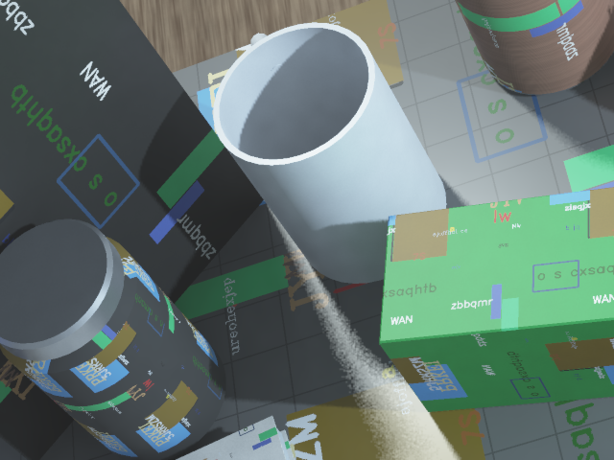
Input: Give me the depth of point <312, 218>.
Output: ~77.8 centimeters
Input: I want to know how far the jar @ <106, 342> is from the camera.
Output: ~72.8 centimeters
Input: Point <530, 59> or point <343, 3>: which one is farther away from the camera?
Output: Point <343, 3>
Input: The mug @ <336, 178> is how far from the camera?
Output: ~75.4 centimeters
Input: please estimate depth for point <102, 284>
Output: ~72.1 centimeters
Input: How far is the jar @ <106, 342> away from point <343, 3>?
Output: ~136.2 centimeters
Input: how far away is point <513, 12> from the mug @ <336, 178>
Output: ~12.3 centimeters
Input: Roughly how far is point <570, 63> from point <477, 327> in the actual scene?
Output: ~18.3 centimeters
